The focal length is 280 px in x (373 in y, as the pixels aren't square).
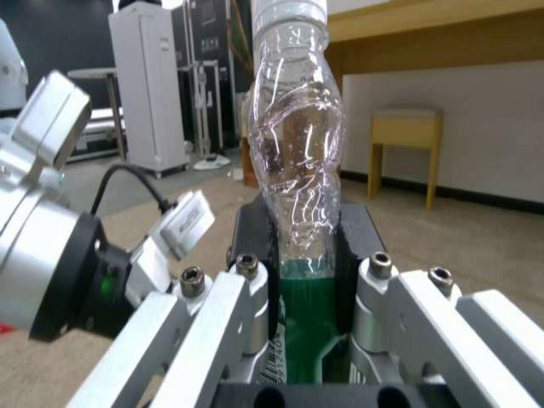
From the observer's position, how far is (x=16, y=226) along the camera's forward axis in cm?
15.8

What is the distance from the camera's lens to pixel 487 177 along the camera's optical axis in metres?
1.481

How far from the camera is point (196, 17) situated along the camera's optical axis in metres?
3.363

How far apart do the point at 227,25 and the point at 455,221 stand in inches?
106.36

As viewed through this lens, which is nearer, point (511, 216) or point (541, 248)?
point (541, 248)

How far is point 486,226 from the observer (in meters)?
1.301

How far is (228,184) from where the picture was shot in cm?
216.3

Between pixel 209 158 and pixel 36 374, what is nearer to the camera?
pixel 36 374

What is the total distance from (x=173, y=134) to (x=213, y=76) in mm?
798

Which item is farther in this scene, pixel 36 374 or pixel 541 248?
pixel 541 248

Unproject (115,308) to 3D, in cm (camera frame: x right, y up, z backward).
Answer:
(-10.7, -5.3, -18.6)

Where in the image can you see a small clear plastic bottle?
[297, 153]

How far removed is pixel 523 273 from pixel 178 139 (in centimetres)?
254.4

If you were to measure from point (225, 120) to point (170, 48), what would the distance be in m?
0.940

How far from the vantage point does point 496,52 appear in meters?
1.303

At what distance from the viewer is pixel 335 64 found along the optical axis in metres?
1.789

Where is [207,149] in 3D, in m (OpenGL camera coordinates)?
(-0.716, 0.459, -3.048)

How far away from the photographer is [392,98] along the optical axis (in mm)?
1732
